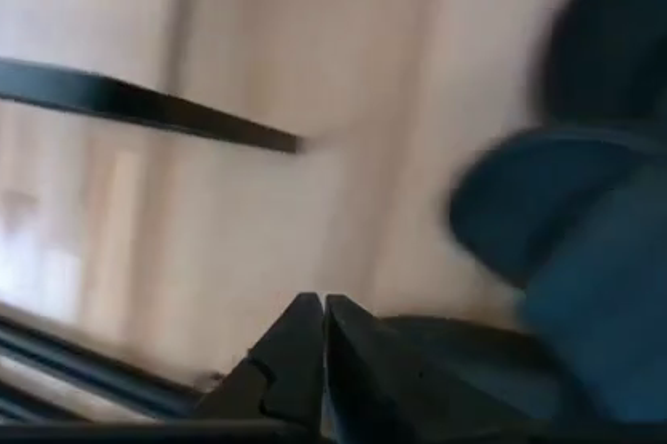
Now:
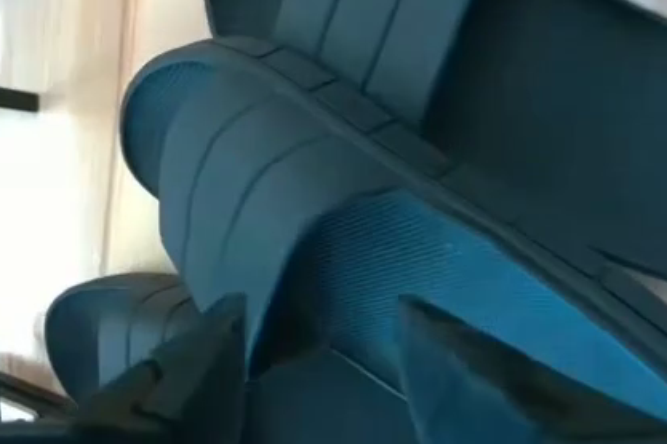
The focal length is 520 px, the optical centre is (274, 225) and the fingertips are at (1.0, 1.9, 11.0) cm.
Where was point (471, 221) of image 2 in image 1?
out of view
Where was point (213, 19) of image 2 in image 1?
[542, 104]
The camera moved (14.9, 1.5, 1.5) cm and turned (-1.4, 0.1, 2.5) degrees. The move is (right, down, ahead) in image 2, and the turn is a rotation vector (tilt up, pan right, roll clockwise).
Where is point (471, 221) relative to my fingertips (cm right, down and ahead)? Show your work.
Same point in image 1: out of view, so can't triangulate
Estimated depth ~ 13.9 cm
Right of the camera = (x - centre x) * depth / focal length = (471 - 274) * 13.9 / 520 = 5.3 cm
Down from the camera = (y - centre y) * depth / focal length = (221 - 225) * 13.9 / 520 = -0.1 cm
From the fingertips = (right, down, depth) - fingertips = (5.3, -0.1, 13.9) - (1.0, 1.9, 11.0) = (4.3, -2.0, 2.9) cm
Between the fingers? no
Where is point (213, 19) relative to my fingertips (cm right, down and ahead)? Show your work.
Same point in image 1: (542, 104)
Lens distortion: small
Corrected for the turn = (542, 104) rotated by (1.4, -0.1, -2.5) degrees = (537, 79)
Shift in x = 537 - 213 = 324 px
Pixels from centre = 537 - 274 = 263 px
Depth = (focal length * move right - pixels from centre * move ahead) / shift = (520 * 14.9 - 263 * 1.5) / 324 = (7748 - 394.5) / 324 = 7353.5 / 324 = 22.7 cm
Right of the camera = (x - centre x) * depth / focal length = (213 - 274) * 22.7 / 520 = -2.7 cm
Down from the camera = (y - centre y) * depth / focal length = (19 - 225) * 22.7 / 520 = -9.0 cm
From the fingertips = (right, down, depth) - fingertips = (-2.7, -9.0, 22.7) - (1.0, 1.9, 11.0) = (-3.7, -10.9, 11.7) cm
Between the fingers? no
